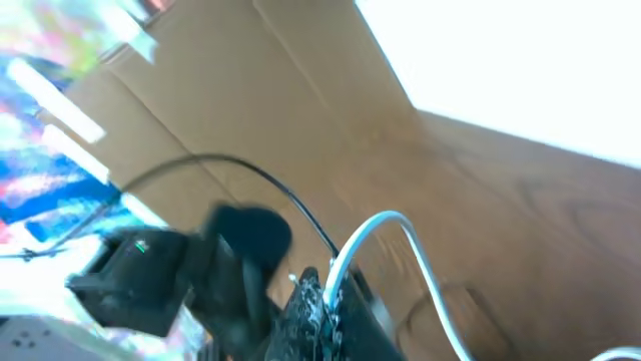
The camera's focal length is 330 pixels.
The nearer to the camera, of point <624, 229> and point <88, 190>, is point <624, 229>.
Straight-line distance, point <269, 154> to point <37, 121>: 59.2 centimetres.
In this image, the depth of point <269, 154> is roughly 96.1 centimetres.
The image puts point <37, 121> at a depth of 81.5 centimetres.
